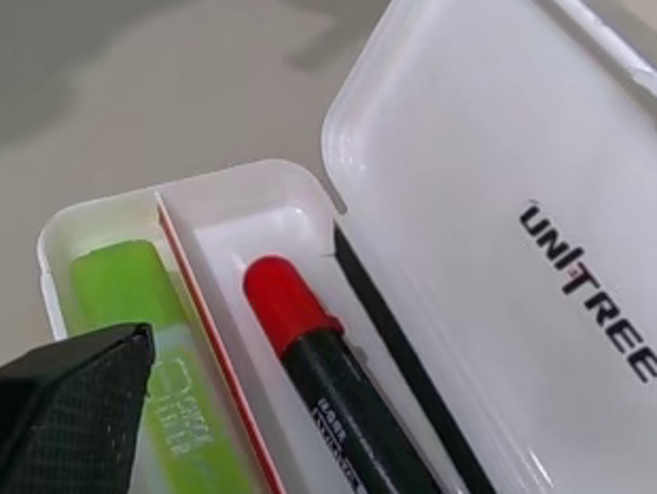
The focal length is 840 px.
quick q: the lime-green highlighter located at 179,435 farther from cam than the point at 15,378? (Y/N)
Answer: Y
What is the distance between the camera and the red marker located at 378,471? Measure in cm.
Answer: 20.0 centimetres
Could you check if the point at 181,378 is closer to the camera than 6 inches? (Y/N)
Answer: N
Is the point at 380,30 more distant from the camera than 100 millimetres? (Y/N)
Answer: Y
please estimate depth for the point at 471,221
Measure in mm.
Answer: 223 millimetres
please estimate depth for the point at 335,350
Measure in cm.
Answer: 22.3 centimetres
